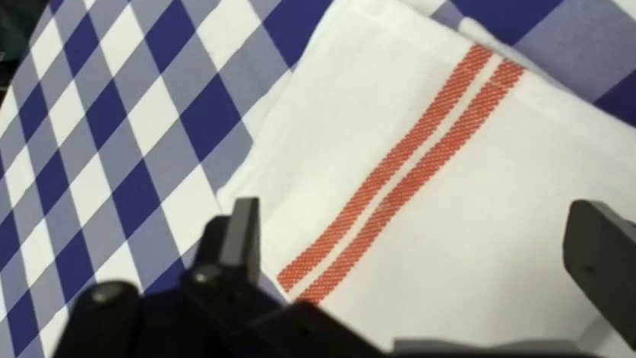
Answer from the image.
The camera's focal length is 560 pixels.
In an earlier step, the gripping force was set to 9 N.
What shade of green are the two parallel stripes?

They're not green; they're orange-red.

Which is further into the scene, the spot at <485, 139> or the spot at <162, 73>?

the spot at <162, 73>

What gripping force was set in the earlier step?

The gripping force was set to 9 N.

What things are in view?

A striped white cloth, a checkered cloth, black gripper parts

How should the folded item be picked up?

Pinch all its layers together near an edge and lift slowly so it doesn't unfold.

What's the straight distance from the white towel at <524, 184> over to the spot at <93, 264>? No need to be exact.

~13 inches

